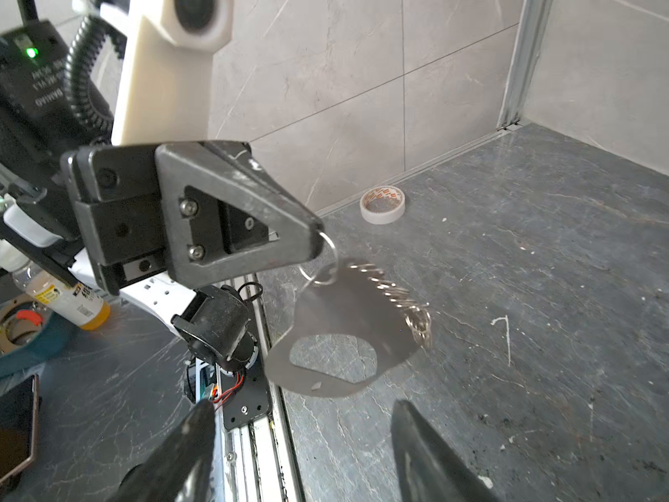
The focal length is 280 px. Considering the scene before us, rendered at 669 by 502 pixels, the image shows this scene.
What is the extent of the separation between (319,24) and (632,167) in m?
0.595

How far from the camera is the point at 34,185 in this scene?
0.589ft

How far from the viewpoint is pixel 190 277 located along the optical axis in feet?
0.445

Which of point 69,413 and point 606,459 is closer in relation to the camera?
point 606,459

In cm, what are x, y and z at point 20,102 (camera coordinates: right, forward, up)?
(-17.0, 13.4, 7.5)

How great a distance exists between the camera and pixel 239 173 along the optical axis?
11.9 centimetres

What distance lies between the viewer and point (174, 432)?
73 mm

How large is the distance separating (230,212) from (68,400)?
0.590 m

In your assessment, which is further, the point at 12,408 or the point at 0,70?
the point at 12,408

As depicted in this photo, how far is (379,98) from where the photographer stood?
620 mm

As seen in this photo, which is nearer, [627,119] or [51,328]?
[51,328]

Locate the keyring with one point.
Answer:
(354, 299)

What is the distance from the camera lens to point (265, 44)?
0.482 metres

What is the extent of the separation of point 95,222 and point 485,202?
1.982ft

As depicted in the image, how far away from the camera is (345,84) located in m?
0.574

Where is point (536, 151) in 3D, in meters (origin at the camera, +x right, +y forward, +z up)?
(0.413, 0.635, 0.193)

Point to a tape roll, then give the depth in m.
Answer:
(381, 204), 0.623 m

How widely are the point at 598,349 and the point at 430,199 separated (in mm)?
335

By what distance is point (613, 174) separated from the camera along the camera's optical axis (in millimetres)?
554
